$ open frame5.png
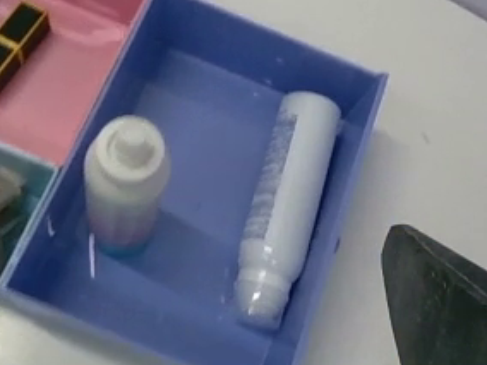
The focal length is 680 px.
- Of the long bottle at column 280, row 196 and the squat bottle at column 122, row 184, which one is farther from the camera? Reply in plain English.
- Probably the long bottle.
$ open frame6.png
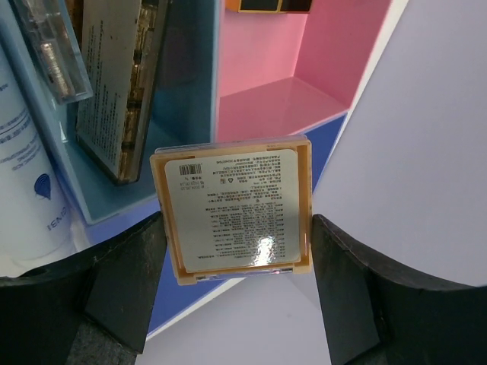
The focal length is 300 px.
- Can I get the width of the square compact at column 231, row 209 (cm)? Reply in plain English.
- I'd put it at 6.8 cm.
